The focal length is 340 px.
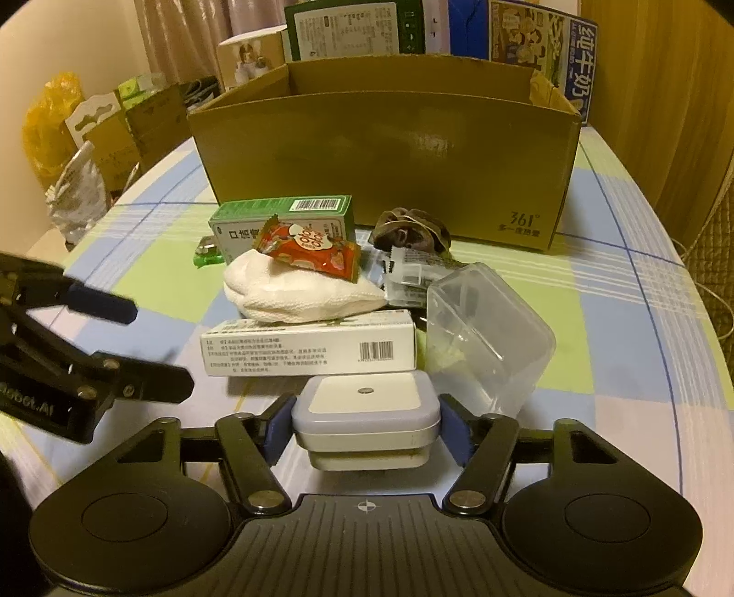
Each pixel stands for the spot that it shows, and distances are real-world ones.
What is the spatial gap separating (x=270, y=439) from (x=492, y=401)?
0.286ft

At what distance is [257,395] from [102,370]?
11.7 centimetres

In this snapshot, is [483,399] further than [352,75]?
No

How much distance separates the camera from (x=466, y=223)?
276 millimetres

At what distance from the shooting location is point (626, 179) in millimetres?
363

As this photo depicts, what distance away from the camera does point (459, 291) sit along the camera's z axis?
140mm

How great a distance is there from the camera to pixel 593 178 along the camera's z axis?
362 mm

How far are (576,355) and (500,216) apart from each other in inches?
5.02

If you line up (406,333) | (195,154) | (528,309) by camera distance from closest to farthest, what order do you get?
(528,309)
(406,333)
(195,154)

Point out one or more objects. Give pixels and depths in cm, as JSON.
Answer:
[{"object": "open cardboard box", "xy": [385, 152], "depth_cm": 24.3}]

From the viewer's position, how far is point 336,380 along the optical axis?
15.0cm

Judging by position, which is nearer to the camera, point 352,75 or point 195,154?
point 352,75

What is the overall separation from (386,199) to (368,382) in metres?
0.19

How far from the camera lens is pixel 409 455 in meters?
0.12

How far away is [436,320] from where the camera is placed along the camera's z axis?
0.15 metres

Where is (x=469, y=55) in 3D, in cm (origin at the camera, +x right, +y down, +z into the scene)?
(15.0, -38.4, 37.9)

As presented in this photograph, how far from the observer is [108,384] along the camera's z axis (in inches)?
3.97

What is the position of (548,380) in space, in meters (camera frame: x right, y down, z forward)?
(0.117, 0.040, 0.197)
